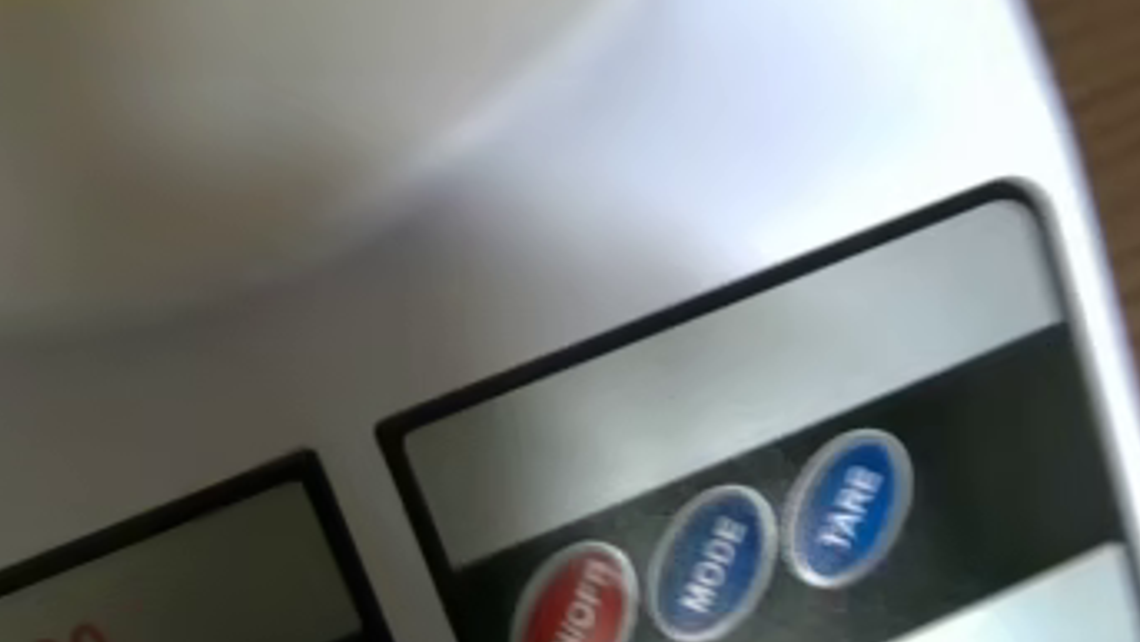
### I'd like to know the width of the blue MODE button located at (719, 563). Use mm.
10 mm

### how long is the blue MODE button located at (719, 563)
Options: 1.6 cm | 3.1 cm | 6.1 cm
1.6 cm

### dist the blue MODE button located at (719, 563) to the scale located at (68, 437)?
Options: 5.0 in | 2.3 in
2.3 in

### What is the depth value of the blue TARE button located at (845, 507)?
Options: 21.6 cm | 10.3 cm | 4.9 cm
10.3 cm

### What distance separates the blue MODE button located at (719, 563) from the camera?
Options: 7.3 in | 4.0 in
4.0 in

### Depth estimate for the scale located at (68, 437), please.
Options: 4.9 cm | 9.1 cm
9.1 cm

